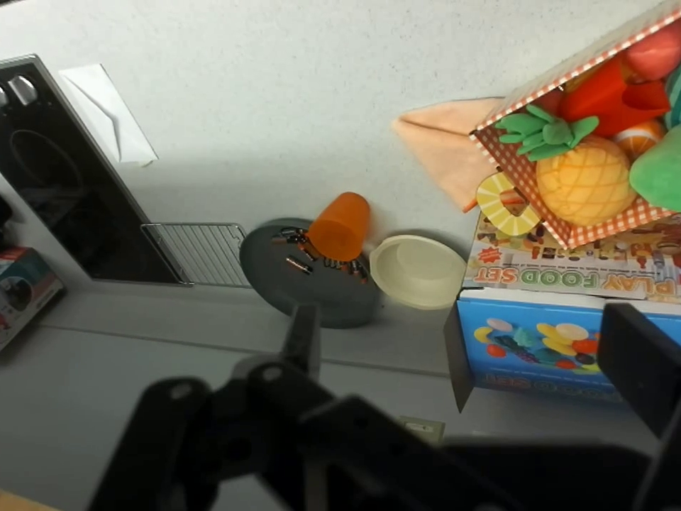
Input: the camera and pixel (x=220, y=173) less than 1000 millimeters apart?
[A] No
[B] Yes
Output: [B] Yes
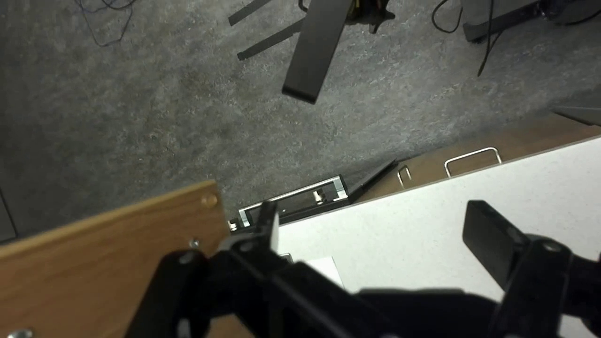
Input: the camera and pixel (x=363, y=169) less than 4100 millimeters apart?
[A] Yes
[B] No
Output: [A] Yes
